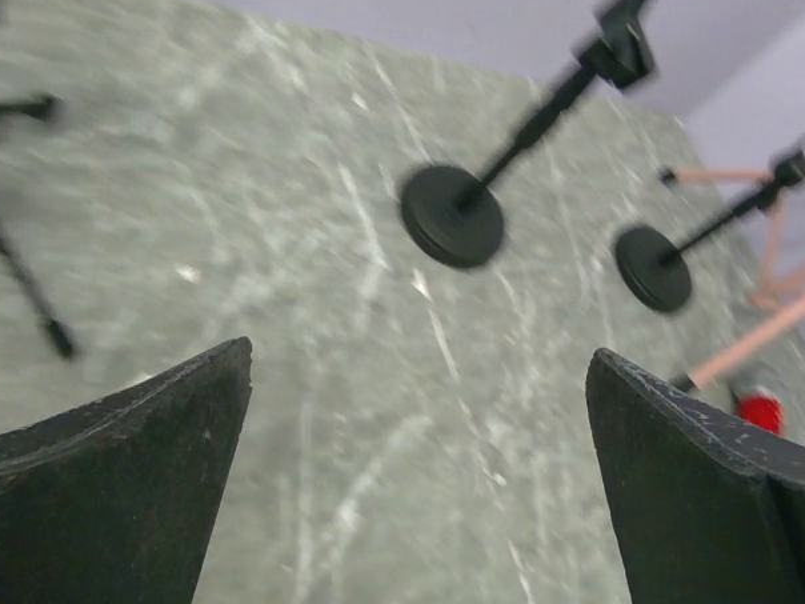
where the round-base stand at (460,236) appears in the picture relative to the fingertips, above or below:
above
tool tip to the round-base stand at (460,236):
0.358 m
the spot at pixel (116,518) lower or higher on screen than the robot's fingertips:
lower
